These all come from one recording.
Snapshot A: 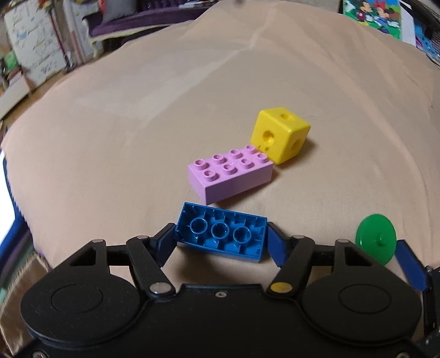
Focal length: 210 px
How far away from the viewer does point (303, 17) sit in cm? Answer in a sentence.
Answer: As far as I can tell, point (303, 17) is 37.8 cm from the camera.
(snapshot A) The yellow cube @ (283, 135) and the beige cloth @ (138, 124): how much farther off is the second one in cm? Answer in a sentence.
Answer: Seen from the camera, the beige cloth @ (138, 124) lies further off than the yellow cube @ (283, 135) by about 8.1 cm.
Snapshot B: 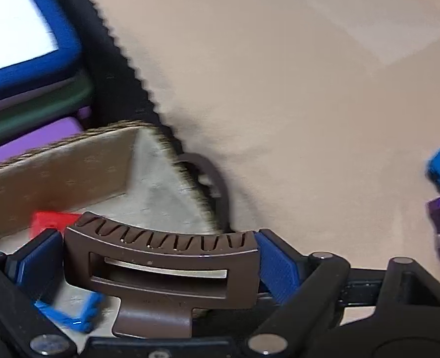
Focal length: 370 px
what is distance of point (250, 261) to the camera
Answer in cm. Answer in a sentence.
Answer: Relative to the camera, point (250, 261) sits at a depth of 12.7 cm.
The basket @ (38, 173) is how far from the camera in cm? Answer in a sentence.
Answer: The camera is separated from the basket @ (38, 173) by 30.3 cm.
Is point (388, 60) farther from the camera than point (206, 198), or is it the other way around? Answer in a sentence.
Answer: Given point (388, 60) and point (206, 198), the farther one from the lens is point (388, 60).
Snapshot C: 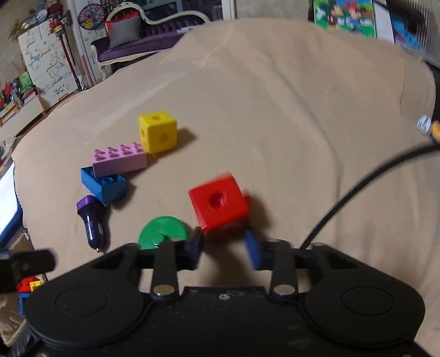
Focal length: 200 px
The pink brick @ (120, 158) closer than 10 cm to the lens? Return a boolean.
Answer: false
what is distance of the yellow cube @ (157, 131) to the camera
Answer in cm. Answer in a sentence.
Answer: The distance from the camera to the yellow cube @ (157, 131) is 20.3 cm.
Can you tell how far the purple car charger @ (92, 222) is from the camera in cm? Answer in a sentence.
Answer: The estimated depth of the purple car charger @ (92, 222) from the camera is 16.7 cm.
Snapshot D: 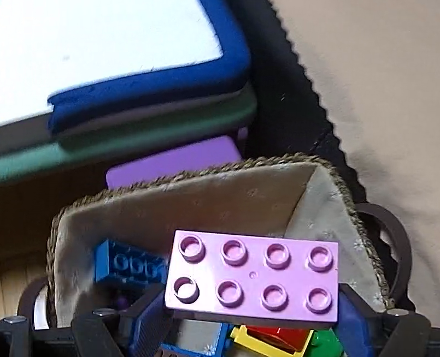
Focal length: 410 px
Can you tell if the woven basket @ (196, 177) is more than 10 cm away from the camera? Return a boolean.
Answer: true
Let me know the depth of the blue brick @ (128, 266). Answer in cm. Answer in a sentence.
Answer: The camera sees the blue brick @ (128, 266) at a depth of 31.2 cm.
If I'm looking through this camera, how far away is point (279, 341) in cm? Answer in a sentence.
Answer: The camera is separated from point (279, 341) by 28.8 cm.
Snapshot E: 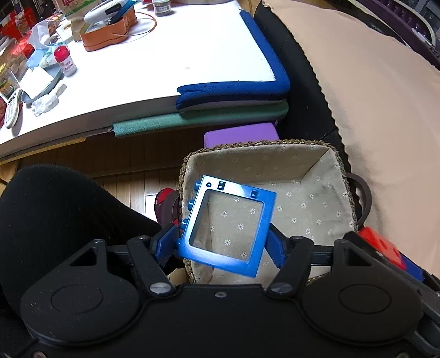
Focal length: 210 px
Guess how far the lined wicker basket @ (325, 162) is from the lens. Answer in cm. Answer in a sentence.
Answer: The z-distance from the camera to the lined wicker basket @ (325, 162) is 28.2 cm.
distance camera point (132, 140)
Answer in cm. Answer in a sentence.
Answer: Along the camera's viewing axis, point (132, 140) is 58.8 cm out.
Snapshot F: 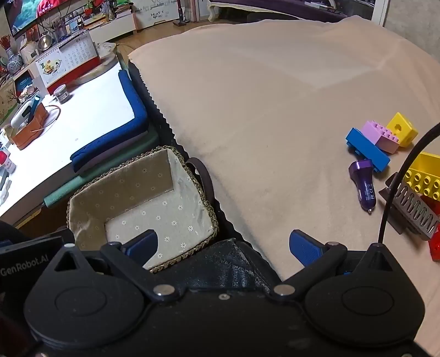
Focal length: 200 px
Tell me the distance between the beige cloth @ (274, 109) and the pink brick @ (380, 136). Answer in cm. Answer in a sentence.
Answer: The beige cloth @ (274, 109) and the pink brick @ (380, 136) sit about 15.5 cm from each other.
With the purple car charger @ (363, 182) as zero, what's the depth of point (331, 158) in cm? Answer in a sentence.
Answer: Point (331, 158) is farther from the camera than the purple car charger @ (363, 182) by 3.8 cm.
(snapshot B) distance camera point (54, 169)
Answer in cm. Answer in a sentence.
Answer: Relative to the camera, point (54, 169) sits at a depth of 31.2 cm.
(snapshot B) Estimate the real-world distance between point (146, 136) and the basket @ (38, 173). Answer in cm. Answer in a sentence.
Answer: As the crow flies, point (146, 136) to the basket @ (38, 173) is 10.5 cm.
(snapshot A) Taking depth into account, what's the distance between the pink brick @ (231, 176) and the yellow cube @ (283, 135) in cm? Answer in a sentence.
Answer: The 3D distance between the pink brick @ (231, 176) and the yellow cube @ (283, 135) comes to 5.8 cm.
